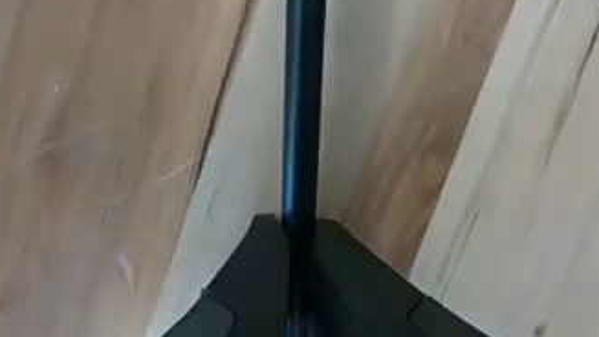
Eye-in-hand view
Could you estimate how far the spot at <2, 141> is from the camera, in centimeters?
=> That's 9.0 cm.
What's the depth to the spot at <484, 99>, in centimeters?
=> Depth: 10.3 cm.
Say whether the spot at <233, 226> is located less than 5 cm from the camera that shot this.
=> No
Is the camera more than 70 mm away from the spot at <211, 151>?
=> Yes
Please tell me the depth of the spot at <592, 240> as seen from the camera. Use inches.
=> 4.4 in.
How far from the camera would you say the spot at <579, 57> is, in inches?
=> 4.1 in from the camera.
